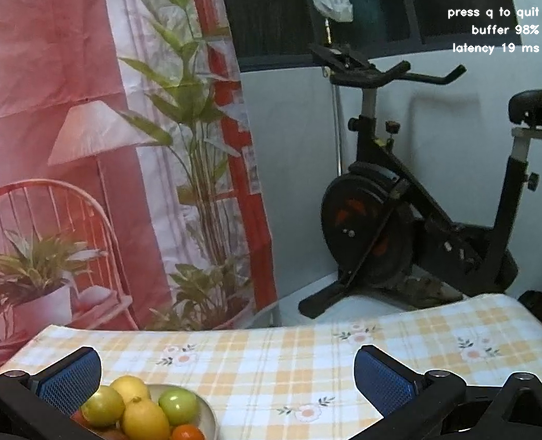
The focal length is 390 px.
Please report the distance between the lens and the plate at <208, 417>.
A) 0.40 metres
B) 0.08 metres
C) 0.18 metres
A)
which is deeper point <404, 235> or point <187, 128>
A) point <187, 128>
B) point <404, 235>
B)
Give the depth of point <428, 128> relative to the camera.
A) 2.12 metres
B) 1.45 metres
B)
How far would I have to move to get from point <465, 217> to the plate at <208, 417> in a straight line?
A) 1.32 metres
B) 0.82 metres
A)
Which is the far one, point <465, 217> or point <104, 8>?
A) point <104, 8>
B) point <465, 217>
B)
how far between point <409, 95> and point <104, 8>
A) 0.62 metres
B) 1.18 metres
B)
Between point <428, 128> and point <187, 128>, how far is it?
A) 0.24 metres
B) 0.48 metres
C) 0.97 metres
C)
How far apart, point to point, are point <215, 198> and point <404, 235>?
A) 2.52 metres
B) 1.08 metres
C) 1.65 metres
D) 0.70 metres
D)
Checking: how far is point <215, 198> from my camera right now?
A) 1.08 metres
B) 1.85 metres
A)
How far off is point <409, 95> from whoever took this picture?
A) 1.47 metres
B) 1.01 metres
A)
